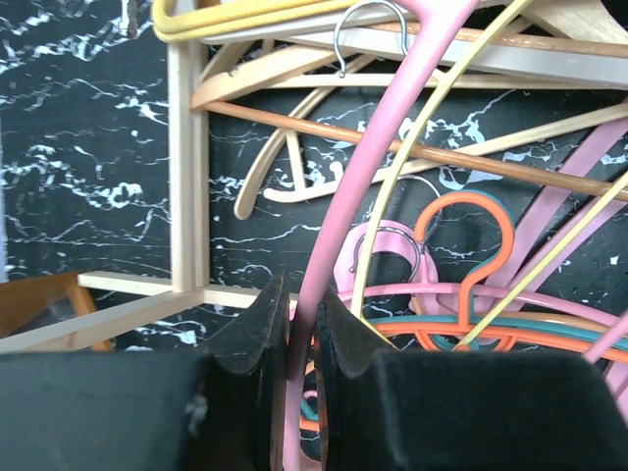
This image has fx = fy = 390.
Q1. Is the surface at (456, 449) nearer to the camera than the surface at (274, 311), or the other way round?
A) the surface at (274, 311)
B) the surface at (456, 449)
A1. B) the surface at (456, 449)

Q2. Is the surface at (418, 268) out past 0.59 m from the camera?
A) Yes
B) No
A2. B) No

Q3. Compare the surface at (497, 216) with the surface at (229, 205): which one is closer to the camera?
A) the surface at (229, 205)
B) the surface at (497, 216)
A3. B) the surface at (497, 216)

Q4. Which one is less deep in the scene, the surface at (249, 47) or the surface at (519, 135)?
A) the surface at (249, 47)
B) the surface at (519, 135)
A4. B) the surface at (519, 135)

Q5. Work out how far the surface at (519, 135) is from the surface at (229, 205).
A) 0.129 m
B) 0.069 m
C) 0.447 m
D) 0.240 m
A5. D) 0.240 m

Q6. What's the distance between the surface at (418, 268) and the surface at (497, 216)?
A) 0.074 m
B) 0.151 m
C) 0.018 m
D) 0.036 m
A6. A) 0.074 m

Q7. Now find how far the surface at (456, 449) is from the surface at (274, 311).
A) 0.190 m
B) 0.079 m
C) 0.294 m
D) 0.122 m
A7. B) 0.079 m

